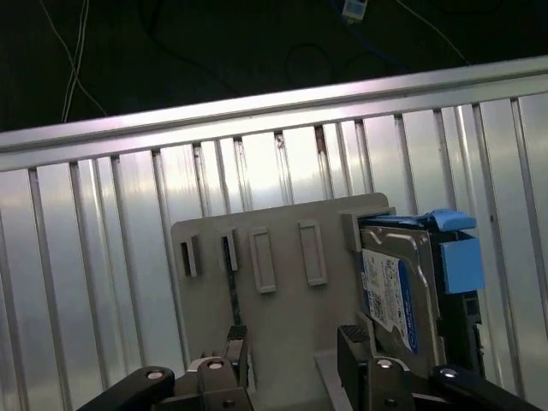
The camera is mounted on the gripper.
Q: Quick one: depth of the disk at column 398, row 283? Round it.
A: 9 in
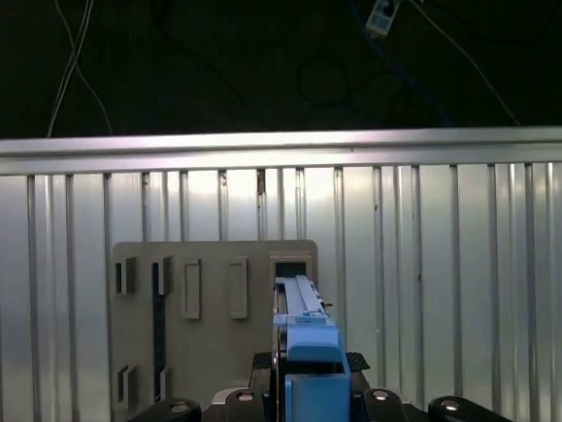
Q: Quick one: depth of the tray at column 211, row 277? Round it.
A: 15 in
